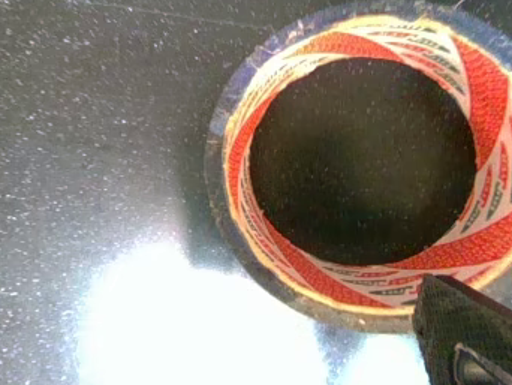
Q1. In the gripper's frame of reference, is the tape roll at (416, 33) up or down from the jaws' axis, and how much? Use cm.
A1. Up by 3.4 cm

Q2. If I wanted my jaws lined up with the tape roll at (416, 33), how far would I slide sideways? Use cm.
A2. Right by 5.9 cm

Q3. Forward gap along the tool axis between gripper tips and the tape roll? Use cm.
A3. Around 5.9 cm

